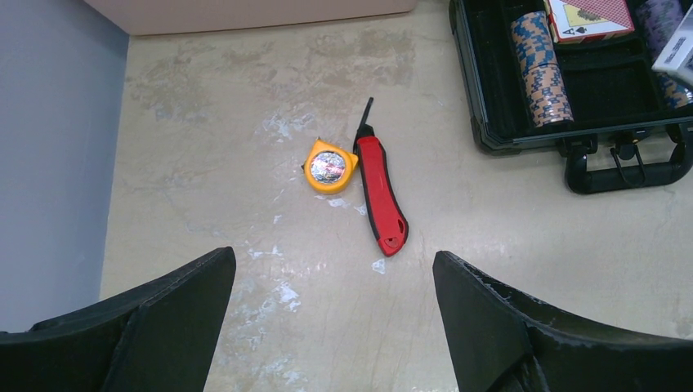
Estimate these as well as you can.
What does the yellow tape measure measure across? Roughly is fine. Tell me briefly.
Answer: Close to 55 millimetres.
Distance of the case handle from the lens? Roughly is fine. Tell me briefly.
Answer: I'd say 386 millimetres.
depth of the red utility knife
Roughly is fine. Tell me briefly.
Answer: It's roughly 395 millimetres from the lens.
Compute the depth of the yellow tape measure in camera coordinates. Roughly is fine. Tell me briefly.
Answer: 413 millimetres from the camera.
